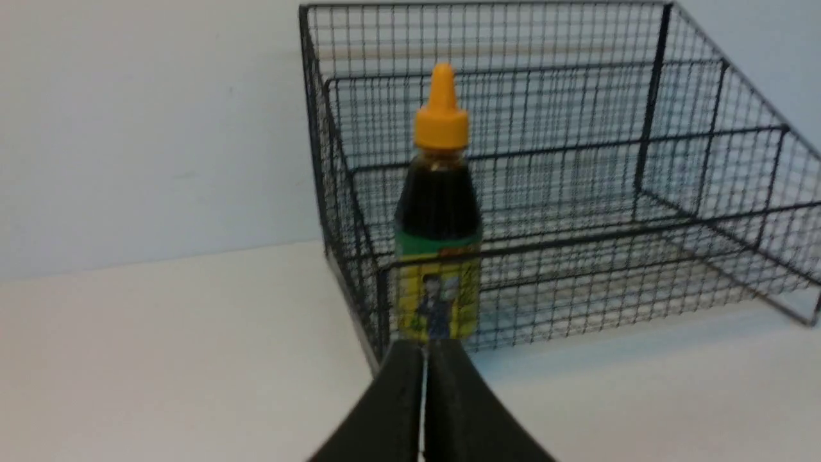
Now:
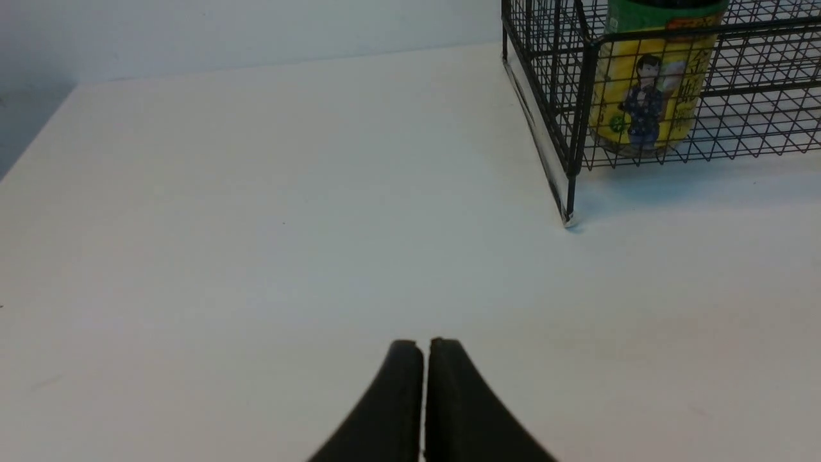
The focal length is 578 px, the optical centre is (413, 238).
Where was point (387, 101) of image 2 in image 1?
[210, 301]
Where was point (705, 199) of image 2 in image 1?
[493, 385]
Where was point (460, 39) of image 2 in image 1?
[284, 239]
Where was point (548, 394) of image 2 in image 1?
out of view
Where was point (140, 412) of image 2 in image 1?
out of view
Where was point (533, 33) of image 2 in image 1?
[344, 241]
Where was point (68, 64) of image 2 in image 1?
out of view
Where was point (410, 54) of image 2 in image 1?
[236, 252]
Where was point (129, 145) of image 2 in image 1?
out of view
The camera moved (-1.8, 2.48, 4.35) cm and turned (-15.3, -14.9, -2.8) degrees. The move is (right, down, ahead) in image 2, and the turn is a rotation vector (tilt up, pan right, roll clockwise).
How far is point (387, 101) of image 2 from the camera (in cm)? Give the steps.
Match in image 1: (210, 301)
Lens distortion: small
With the camera's turn undone = (210, 301) rotated by (15.3, 14.9, 2.8) degrees = (369, 140)
Disparity in y = 140 - 101 = 39 px
Pixels from centre = 140 - 238 = -98 px
Depth = (focal length × move down - pixels from centre × move ahead) / disparity = (578 × 2.48 - (-98) × 4.35) / 39 = (1433.44 - (-426.3)) / 39 = 1859.74 / 39 = 47.7 cm
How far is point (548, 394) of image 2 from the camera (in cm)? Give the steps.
Match in image 1: out of view, so can't triangulate
Depth by eye ≈ 26.8 cm
